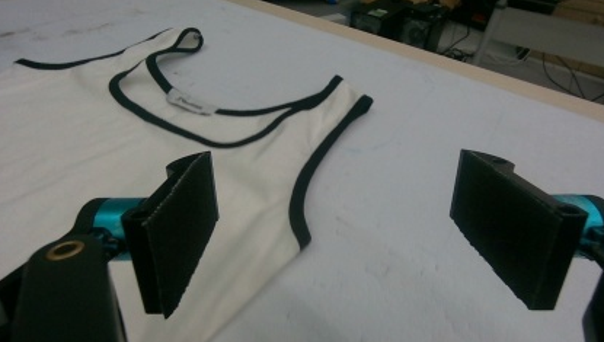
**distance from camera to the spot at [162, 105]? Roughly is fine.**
Approx. 11 inches

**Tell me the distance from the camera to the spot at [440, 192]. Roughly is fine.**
Approx. 9 inches

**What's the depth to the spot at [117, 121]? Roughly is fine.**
Approx. 11 inches

